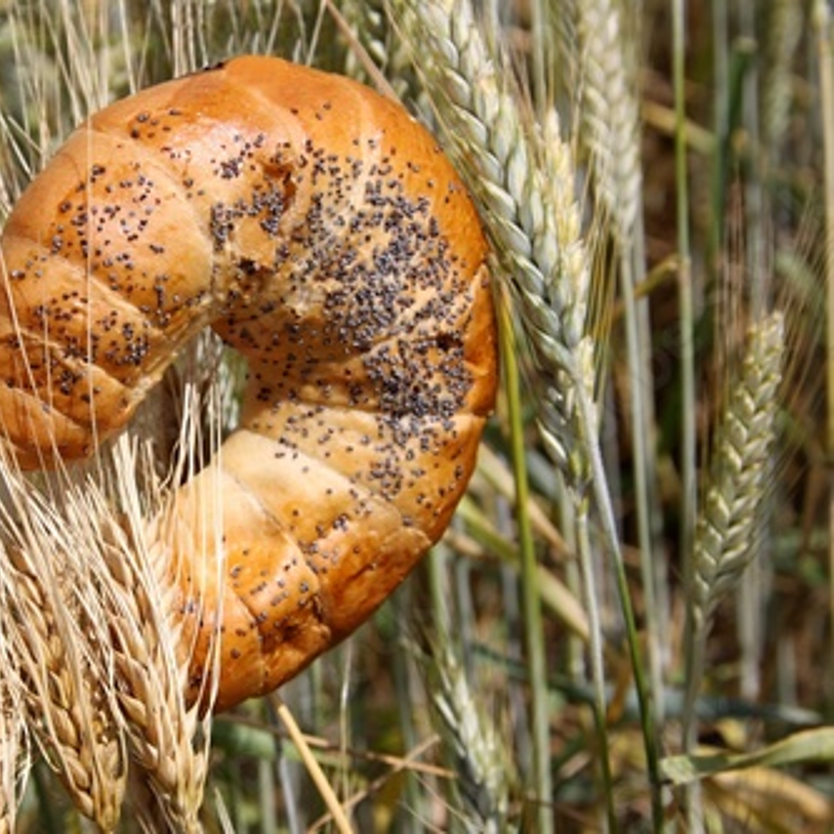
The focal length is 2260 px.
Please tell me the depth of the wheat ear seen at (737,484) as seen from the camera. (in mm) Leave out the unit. 533
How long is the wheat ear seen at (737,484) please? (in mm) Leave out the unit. 90
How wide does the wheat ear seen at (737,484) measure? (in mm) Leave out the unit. 15
